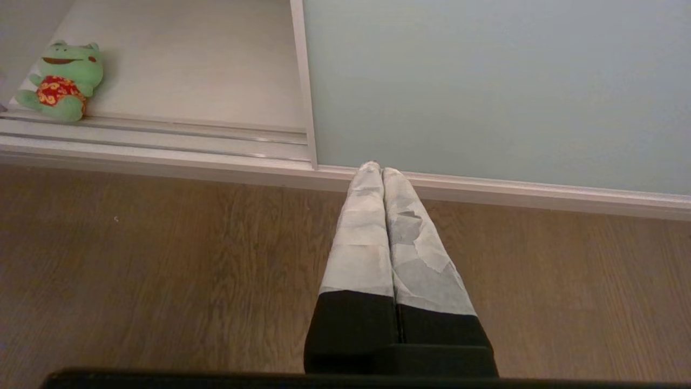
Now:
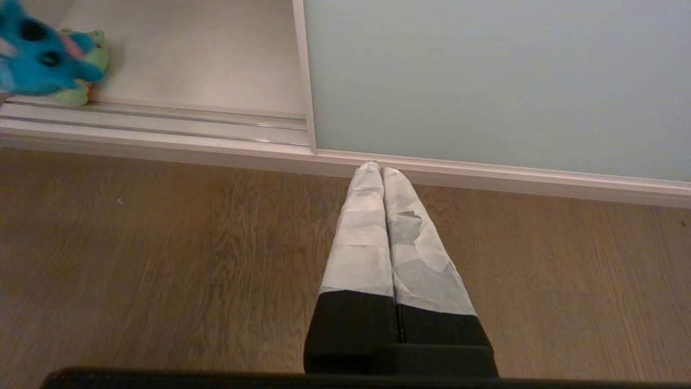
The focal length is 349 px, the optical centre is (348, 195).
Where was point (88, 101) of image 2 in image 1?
[83, 116]
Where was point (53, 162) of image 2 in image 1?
[47, 179]
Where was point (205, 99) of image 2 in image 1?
[203, 113]
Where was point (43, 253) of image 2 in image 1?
[38, 274]
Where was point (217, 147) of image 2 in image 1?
[216, 163]
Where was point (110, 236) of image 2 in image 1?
[107, 256]
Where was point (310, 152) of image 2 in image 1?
[310, 168]
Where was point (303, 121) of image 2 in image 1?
[303, 134]
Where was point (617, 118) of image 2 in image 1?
[627, 135]
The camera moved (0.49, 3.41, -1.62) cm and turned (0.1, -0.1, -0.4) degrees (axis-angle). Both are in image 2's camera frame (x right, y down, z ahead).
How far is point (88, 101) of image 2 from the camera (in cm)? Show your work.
Match in image 1: (83, 116)
Lens distortion: small
Corrected for the turn = (83, 116) rotated by (-0.1, 0.1, 0.4) degrees = (85, 115)
Parallax in y = 115 − 101 = 14 px
Pixels from centre = 115 − 195 = -80 px
Depth = (focal length × move down − pixels from centre × move ahead) ÷ parallax = (349 × 3.41 − (-80) × (-1.62)) ÷ 14 = (1190.09 − 129.6) ÷ 14 = 1060.49 ÷ 14 = 75.7 cm
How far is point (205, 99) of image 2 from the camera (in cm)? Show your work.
Match in image 1: (203, 113)
Lens distortion: small
Corrected for the turn = (203, 113) rotated by (-0.1, 0.1, 0.4) degrees = (204, 113)
Parallax in y = 113 − 99 = 14 px
Pixels from centre = 113 − 195 = -82 px
Depth = (focal length × move down − pixels from centre × move ahead) ÷ parallax = (349 × 3.41 − (-82) × (-1.62)) ÷ 14 = (1190.09 − 132.84) ÷ 14 = 1057.25 ÷ 14 = 75.5 cm
